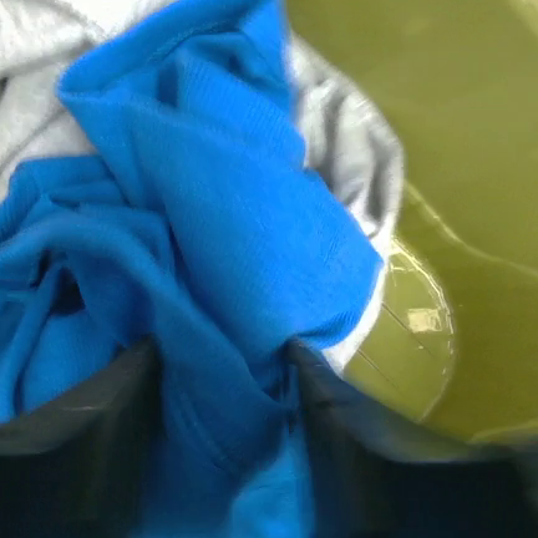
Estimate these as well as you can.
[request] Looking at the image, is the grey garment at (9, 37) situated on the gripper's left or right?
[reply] left
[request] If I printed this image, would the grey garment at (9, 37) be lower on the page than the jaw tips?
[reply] no
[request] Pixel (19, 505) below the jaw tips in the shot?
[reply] yes
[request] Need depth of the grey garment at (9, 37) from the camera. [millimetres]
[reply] about 145mm
